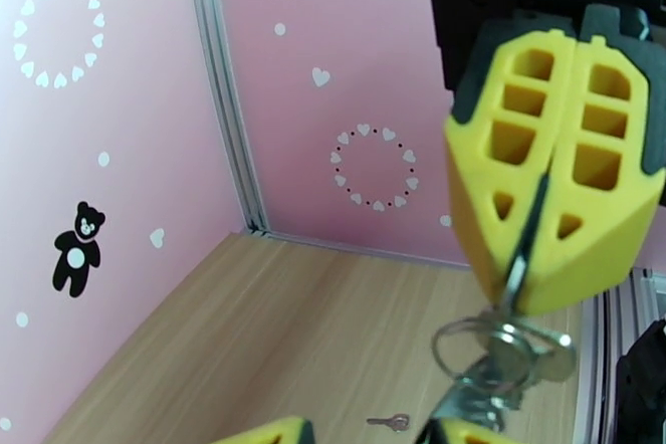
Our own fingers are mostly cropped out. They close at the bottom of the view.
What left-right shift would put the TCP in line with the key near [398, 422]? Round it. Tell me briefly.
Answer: 3 cm right to line up with the key near [398, 422].
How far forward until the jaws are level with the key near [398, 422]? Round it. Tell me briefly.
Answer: Around 25 cm to go.
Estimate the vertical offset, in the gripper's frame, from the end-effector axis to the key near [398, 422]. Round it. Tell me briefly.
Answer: Shift 34 cm down.
